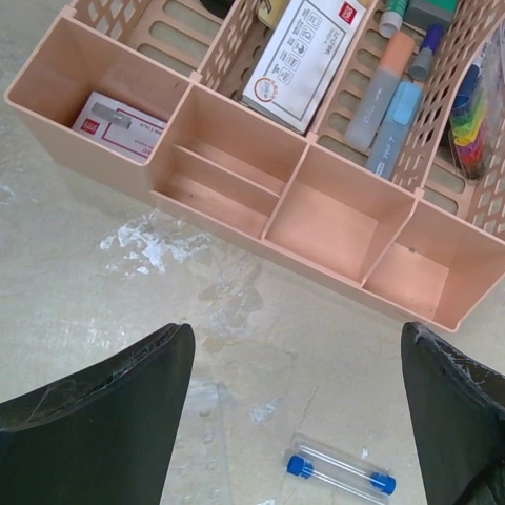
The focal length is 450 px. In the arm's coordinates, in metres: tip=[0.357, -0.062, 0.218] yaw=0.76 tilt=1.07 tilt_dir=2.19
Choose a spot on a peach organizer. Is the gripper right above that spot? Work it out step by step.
Peach organizer: pixel (400, 262)
Where the gripper would land: (239, 348)
Offset right in the image ≈ 0.131 m
Offset up in the image ≈ 0.073 m
Image right, in the arm's axes = (cos(yaw), sin(yaw)) = (cos(0.76), sin(0.76)) = (0.725, 0.689)
Image up, in the arm's axes = (-sin(yaw), cos(yaw)) = (-0.689, 0.725)
Move = offset right × image right + offset up × image up = 0.131 × (0.725, 0.689) + 0.073 × (-0.689, 0.725) = (0.045, 0.143) m
Goal = tip + move = (0.357, -0.062) + (0.045, 0.143) = (0.402, 0.081) m
Length of the move = √(0.045² + 0.143²) = 0.150 m
Lined up (within 0.02 m)? 0.150 ≥ 0.02, so no
